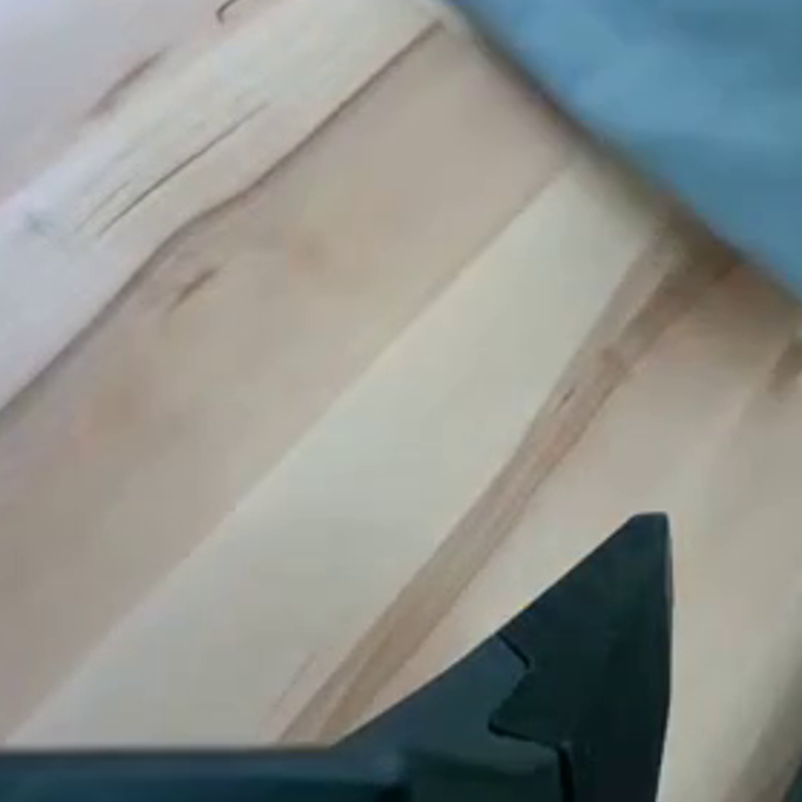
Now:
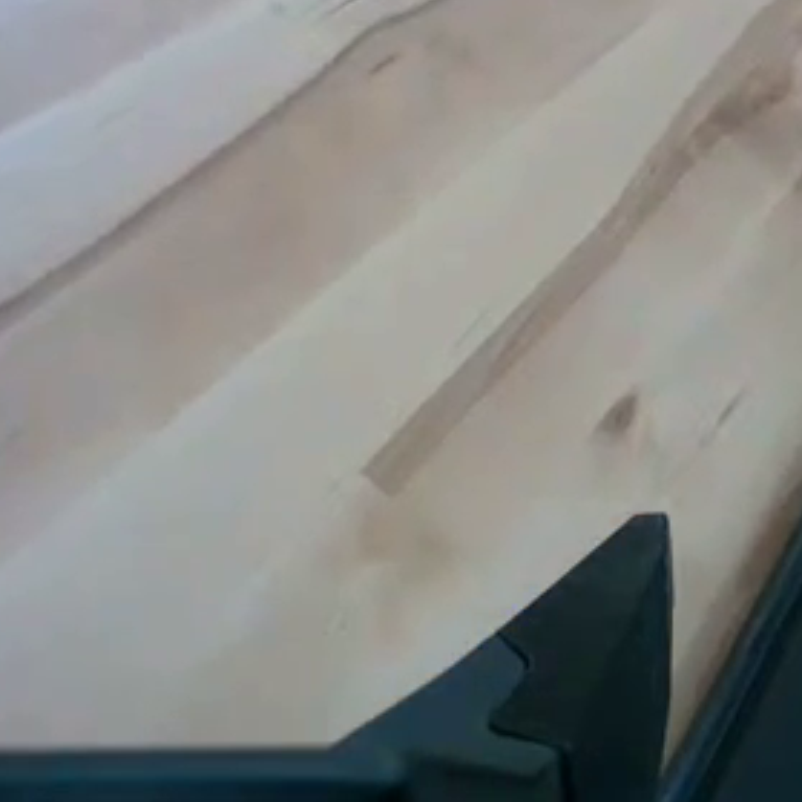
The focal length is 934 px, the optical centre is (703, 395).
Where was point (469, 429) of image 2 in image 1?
out of view
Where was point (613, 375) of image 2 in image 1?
hidden
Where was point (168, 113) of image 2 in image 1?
out of view
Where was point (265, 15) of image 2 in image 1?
[21, 236]
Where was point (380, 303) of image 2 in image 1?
[171, 659]
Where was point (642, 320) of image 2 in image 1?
hidden
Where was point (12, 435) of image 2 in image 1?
out of view
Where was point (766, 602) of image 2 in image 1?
out of view
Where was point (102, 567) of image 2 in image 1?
out of view
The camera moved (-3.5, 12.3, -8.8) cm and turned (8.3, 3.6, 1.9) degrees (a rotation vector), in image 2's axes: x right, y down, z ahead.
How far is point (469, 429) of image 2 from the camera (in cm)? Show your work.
Match in image 1: out of view, so can't triangulate
Depth ≈ 28.0 cm
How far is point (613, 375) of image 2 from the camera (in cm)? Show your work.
Match in image 1: hidden, so can't triangulate
Depth ≈ 30.9 cm
